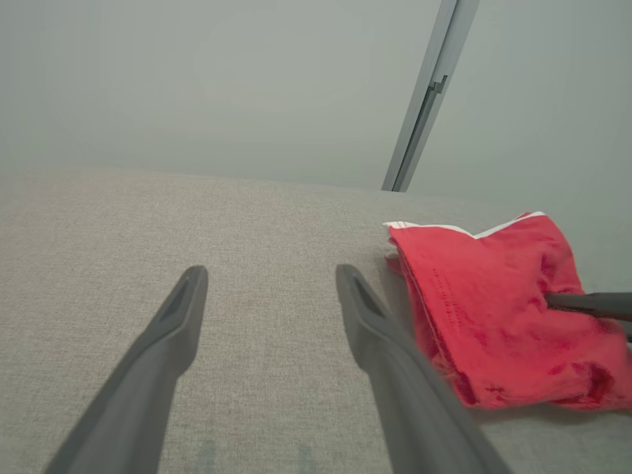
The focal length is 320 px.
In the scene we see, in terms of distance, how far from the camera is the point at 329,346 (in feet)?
0.679

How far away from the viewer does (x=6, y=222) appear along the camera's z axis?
25.5 cm

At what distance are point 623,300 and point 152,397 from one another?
10.47 inches

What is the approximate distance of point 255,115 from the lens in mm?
642

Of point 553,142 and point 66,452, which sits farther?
point 553,142

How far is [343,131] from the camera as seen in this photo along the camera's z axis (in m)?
0.698

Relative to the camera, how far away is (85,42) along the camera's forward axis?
0.513m

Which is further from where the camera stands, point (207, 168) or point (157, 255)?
point (207, 168)

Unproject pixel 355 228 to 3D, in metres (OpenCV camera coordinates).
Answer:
(0.039, -0.009, 0.343)

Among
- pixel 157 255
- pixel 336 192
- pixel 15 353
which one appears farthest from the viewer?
pixel 336 192

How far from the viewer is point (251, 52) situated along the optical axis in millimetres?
584

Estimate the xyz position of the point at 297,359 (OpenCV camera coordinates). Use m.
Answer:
(-0.011, 0.075, 0.195)

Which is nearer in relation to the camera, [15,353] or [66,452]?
[66,452]

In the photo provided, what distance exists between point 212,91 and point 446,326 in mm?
591

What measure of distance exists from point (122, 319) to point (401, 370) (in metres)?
0.188

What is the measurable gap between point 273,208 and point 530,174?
0.757m

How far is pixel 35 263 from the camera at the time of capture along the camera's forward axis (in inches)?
8.48

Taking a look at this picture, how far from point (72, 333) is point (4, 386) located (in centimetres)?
4.1

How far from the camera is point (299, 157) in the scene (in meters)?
0.705

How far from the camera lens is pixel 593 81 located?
740mm

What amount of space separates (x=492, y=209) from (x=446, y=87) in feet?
1.161

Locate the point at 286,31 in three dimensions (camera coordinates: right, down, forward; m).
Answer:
(-0.053, -0.364, 0.581)

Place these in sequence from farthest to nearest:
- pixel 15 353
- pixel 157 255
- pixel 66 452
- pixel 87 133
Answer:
pixel 87 133 > pixel 157 255 > pixel 15 353 > pixel 66 452
